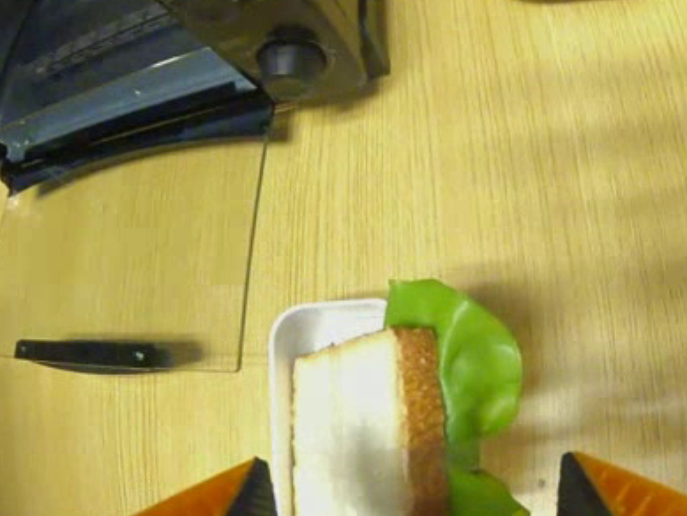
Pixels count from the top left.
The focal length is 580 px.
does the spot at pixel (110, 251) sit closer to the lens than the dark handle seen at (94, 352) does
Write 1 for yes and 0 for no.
0
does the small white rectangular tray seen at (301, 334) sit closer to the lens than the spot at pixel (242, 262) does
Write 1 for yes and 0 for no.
1
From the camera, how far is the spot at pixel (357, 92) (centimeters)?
33.7cm
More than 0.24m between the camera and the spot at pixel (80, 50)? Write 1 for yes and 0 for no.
1
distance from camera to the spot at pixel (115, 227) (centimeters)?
39.1cm
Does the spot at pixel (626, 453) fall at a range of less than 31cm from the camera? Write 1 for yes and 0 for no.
1
